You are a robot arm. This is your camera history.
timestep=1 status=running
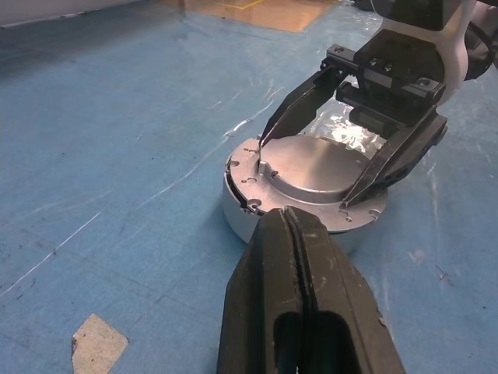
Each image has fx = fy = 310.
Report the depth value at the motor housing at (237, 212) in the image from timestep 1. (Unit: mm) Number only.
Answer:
169
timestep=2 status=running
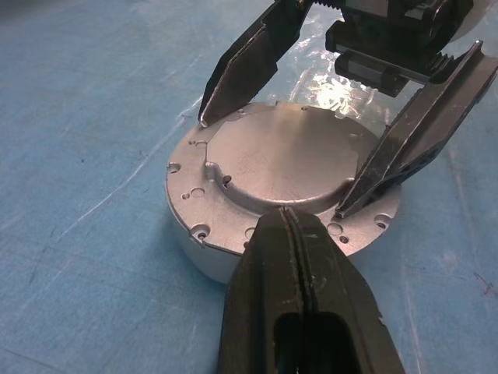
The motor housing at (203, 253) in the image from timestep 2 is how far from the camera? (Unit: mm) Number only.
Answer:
106
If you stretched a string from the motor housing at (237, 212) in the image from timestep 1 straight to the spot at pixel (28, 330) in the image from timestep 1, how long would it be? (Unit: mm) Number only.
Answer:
112
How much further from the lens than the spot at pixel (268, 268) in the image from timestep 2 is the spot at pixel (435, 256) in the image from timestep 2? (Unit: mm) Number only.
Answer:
68
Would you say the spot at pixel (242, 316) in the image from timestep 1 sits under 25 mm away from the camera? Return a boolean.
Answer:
False
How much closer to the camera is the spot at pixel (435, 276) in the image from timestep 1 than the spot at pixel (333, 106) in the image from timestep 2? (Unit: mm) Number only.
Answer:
54
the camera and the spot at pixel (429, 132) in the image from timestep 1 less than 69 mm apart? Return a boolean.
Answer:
False
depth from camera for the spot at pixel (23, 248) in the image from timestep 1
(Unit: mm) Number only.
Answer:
172
